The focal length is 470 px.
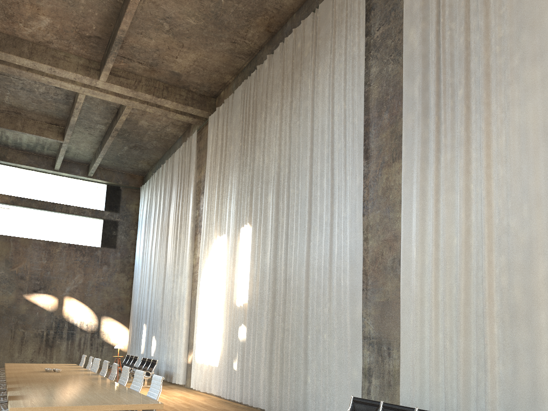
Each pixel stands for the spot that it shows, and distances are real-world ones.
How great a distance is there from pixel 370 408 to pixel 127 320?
1836 cm

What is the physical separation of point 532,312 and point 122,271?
66.4 ft

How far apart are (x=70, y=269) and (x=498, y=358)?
65.6 feet

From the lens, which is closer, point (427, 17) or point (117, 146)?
point (427, 17)

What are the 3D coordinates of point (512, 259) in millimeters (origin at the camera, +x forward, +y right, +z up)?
(5489, 2787, -634)

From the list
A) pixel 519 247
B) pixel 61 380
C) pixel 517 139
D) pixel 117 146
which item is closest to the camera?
pixel 519 247

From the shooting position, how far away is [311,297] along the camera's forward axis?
29.3 ft

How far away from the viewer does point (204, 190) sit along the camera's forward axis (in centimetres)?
1573

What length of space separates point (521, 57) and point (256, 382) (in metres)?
7.77

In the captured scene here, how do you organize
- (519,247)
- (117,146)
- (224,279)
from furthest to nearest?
(117,146)
(224,279)
(519,247)

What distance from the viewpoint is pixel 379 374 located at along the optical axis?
7.19 meters

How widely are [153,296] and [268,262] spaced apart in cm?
941

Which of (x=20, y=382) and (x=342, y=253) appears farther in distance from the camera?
(x=342, y=253)

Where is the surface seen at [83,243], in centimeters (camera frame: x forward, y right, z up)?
(4818, -1943, -390)

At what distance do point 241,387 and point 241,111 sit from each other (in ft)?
24.4

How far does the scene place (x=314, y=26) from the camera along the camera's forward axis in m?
10.7

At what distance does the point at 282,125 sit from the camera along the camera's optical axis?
37.2ft

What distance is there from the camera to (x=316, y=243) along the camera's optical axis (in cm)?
919

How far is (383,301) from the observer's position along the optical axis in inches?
293

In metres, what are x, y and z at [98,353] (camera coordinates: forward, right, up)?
(21.08, -8.08, -6.75)

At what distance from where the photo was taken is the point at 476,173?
6.25 metres

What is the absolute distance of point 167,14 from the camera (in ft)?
40.5

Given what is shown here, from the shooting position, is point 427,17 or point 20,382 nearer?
point 20,382
